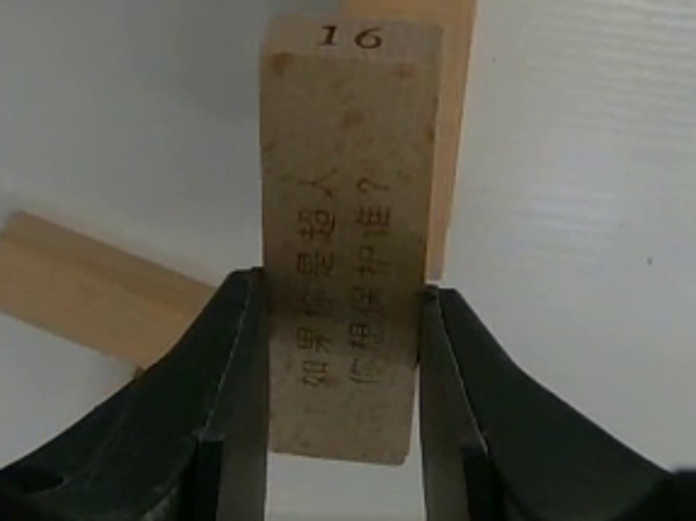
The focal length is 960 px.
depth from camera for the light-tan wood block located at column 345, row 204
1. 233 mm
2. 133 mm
2. 133 mm
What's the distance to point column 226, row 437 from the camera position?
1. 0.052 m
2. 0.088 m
2. 0.088 m
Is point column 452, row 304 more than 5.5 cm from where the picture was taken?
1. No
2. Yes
2. Yes
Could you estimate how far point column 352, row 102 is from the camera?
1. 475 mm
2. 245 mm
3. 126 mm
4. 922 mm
3. 126 mm
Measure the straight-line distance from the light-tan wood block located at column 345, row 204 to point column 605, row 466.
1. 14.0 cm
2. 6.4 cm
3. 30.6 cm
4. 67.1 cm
2. 6.4 cm
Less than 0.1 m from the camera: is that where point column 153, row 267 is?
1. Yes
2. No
2. No
